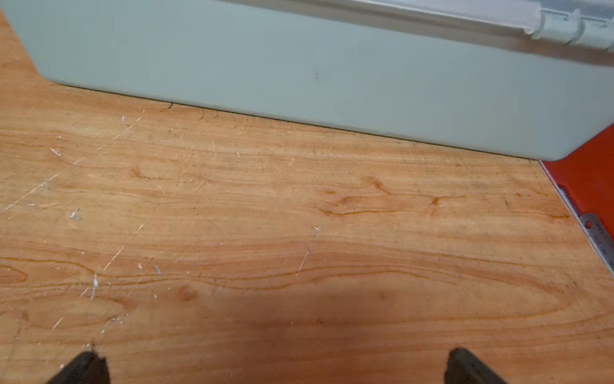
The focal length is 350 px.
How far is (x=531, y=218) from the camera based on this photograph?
265 mm

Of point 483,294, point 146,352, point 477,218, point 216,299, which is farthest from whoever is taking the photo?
point 477,218

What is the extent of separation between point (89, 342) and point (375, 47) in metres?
0.205

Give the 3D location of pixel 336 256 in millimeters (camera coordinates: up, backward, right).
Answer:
(-34, -212, 16)

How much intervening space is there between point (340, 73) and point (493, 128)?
122 mm

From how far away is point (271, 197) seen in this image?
0.225 metres

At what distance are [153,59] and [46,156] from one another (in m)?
0.089

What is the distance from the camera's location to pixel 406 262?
8.70 inches

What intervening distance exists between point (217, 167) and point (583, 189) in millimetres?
281

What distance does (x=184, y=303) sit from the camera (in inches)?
6.98

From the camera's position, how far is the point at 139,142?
0.226 metres

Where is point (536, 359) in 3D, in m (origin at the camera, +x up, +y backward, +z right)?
(-0.082, -0.205, 0.120)

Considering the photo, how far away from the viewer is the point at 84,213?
0.191m

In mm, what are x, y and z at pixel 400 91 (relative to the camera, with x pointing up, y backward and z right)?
(62, -233, 59)

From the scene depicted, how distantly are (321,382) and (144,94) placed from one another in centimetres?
20.5

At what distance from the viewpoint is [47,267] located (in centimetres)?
17.1

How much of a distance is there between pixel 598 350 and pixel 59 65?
366 millimetres

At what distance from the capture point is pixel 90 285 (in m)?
0.171

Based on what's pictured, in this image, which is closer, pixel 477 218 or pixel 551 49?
pixel 551 49

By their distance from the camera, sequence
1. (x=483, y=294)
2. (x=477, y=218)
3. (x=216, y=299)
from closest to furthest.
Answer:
1. (x=216, y=299)
2. (x=483, y=294)
3. (x=477, y=218)

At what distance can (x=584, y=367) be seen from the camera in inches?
8.27

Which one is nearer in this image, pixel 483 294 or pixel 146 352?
pixel 146 352
